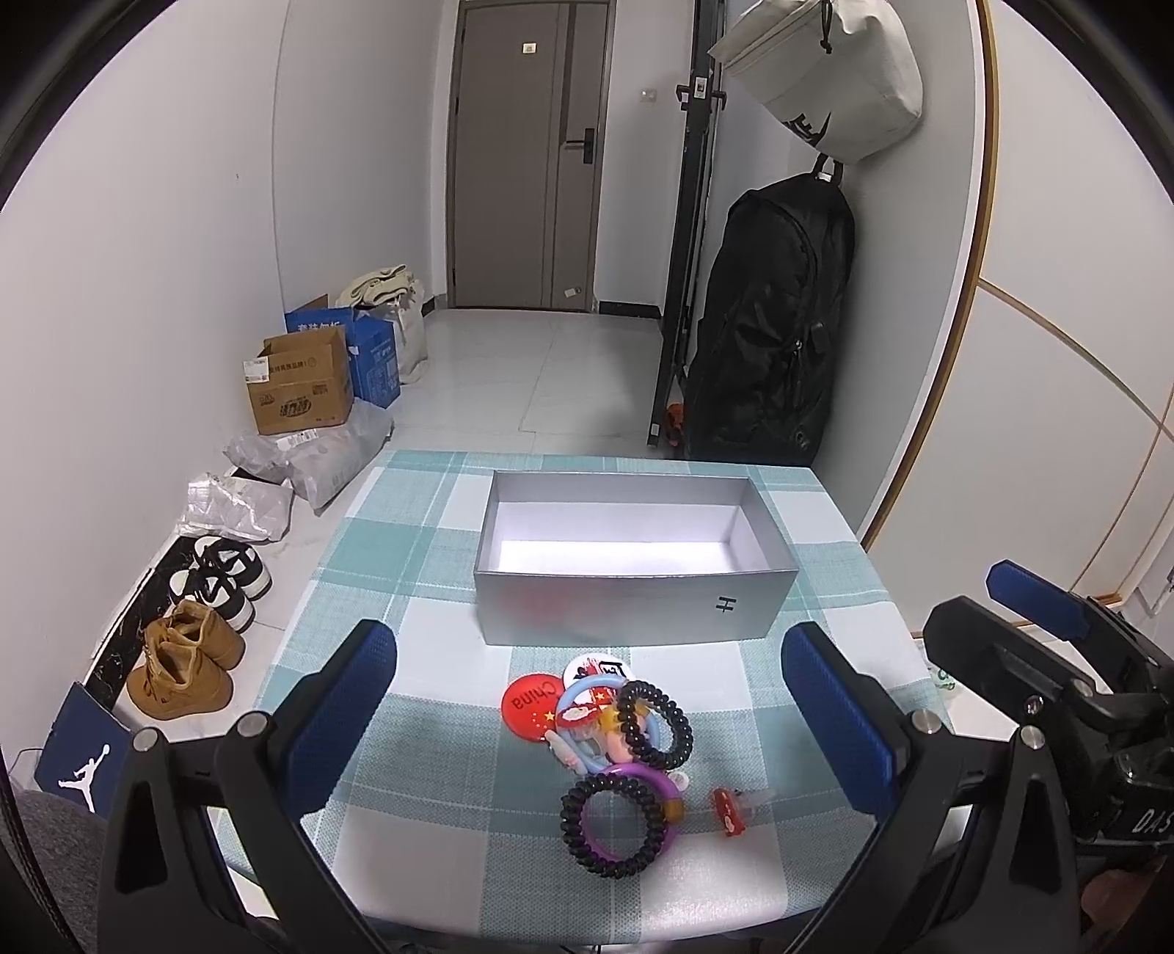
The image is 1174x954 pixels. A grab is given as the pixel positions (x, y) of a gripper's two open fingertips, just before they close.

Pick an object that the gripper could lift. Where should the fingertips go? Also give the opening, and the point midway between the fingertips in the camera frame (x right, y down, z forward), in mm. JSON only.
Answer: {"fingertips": [[708, 774], [759, 843]], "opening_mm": 48, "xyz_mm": [73, 152, 176]}

